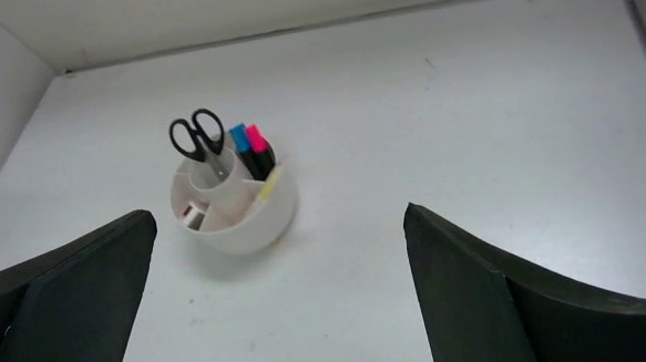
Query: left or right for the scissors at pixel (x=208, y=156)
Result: Left.
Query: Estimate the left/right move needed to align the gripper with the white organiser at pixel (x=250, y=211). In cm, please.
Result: 4.3 centimeters left.
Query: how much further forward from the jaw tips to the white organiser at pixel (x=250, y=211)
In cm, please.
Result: 20.2 centimeters.
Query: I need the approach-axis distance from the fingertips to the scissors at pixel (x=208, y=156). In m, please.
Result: 0.265 meters.
